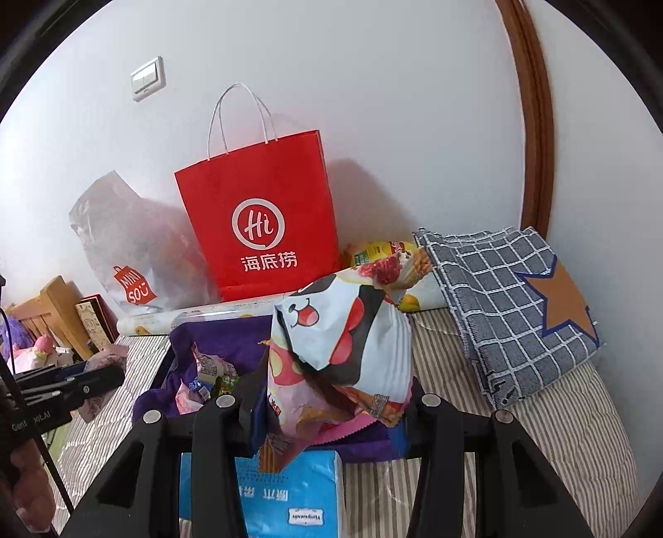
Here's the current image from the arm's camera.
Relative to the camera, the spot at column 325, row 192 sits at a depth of 33 centimeters.
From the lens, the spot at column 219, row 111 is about 36 centimeters away.
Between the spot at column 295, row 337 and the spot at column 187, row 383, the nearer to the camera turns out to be the spot at column 295, row 337.
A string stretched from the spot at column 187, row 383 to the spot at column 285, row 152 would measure 35 centimeters.
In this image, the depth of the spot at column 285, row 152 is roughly 30 centimeters.
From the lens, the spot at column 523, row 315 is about 29 centimeters away.
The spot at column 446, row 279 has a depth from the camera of 32 centimeters.
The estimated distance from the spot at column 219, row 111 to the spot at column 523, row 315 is 62 centimeters.
